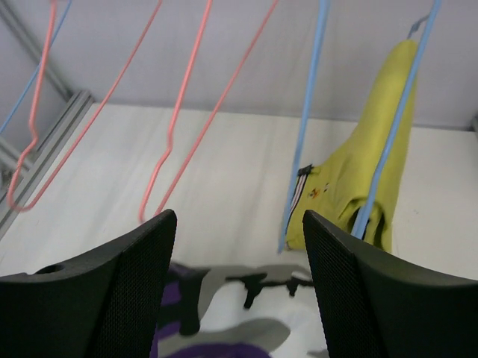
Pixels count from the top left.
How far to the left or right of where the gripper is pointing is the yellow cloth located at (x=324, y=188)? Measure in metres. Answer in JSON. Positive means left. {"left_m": -0.147}
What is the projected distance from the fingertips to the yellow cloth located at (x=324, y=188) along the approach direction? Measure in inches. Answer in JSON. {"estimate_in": 9.3}
